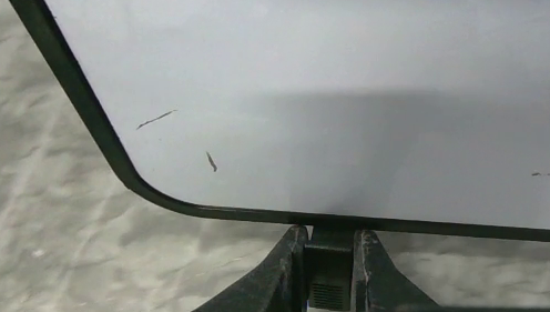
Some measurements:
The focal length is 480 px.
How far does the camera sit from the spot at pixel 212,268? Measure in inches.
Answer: 6.6 inches
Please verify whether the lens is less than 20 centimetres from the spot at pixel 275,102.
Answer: yes
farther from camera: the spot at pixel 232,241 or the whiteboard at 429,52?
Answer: the spot at pixel 232,241
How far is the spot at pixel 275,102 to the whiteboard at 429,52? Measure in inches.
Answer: 1.3 inches
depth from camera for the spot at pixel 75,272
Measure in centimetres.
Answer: 17.5 centimetres
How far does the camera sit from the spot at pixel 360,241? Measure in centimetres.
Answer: 12.9 centimetres
